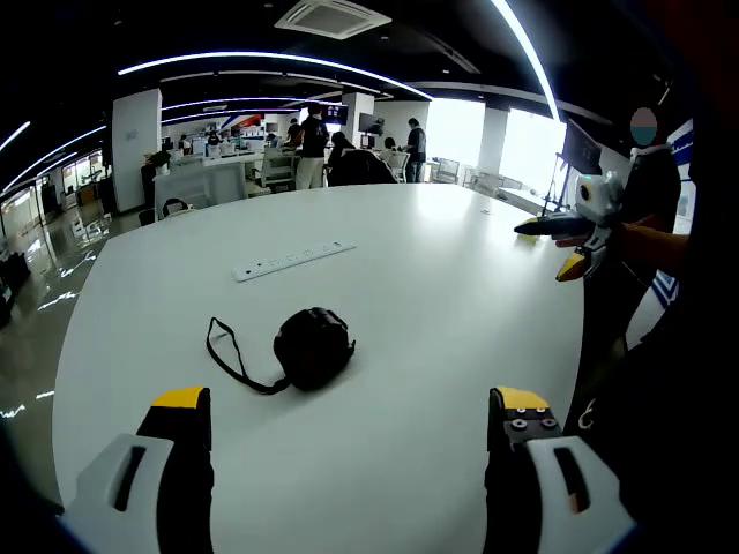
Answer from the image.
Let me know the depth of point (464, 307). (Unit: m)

0.436 meters.

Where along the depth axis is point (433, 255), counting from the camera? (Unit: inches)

Close to 24.2 inches.

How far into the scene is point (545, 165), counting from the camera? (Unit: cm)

It's about 354.0 centimeters away.

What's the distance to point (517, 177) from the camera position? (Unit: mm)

It's about 4096 millimeters away.

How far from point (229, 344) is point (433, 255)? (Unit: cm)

They're about 51.4 centimeters apart.

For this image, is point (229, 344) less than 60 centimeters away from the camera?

Yes.

